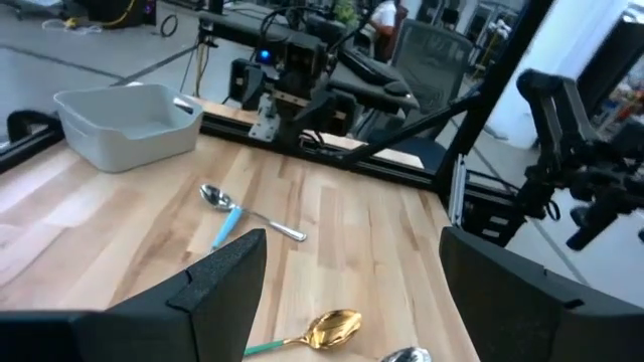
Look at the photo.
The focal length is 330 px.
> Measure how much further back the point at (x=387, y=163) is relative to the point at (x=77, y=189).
31 cm.
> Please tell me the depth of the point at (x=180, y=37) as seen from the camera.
441 cm.
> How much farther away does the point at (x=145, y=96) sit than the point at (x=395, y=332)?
22 cm.
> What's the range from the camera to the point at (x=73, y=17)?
365 cm.
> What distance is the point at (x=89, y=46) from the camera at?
328 cm.
